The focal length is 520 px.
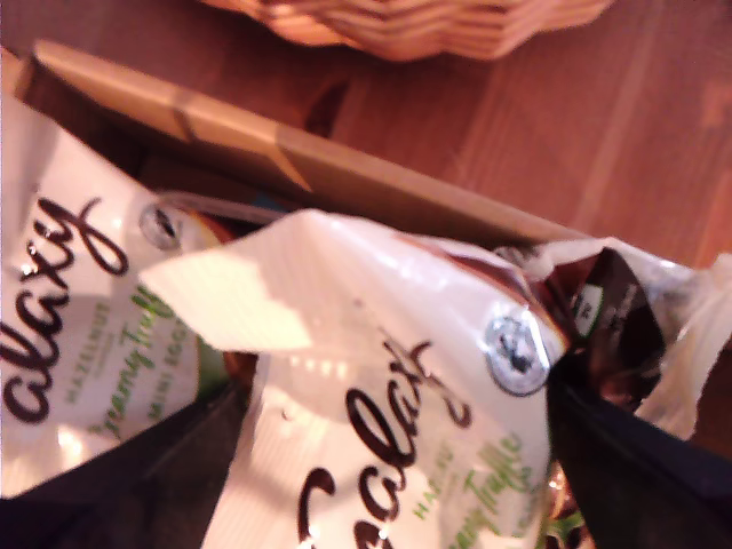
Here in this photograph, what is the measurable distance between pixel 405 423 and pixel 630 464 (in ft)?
0.140

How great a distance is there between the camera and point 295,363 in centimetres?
12.0

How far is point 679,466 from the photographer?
8.5 centimetres

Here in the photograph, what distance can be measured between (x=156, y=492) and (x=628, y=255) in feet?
0.343

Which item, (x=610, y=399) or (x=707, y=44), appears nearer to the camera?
(x=610, y=399)

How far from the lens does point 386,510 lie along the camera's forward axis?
4.44 inches

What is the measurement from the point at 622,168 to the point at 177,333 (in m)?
0.161

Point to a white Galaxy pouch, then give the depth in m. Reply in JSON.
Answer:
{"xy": [376, 379], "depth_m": 0.111}

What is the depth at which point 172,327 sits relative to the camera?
0.136 meters

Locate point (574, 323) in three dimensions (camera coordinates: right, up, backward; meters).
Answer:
(0.044, -0.009, -0.114)

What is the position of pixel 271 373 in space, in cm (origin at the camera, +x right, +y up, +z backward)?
(-2.5, -2.2, -12.4)

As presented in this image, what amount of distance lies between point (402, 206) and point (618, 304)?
58mm

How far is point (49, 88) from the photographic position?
0.427 ft

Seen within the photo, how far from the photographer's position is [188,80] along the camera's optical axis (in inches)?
7.53

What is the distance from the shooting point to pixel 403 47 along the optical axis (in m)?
0.146

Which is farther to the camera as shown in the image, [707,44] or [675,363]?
[707,44]

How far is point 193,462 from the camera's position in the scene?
10.5 cm

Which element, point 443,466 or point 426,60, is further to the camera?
point 426,60
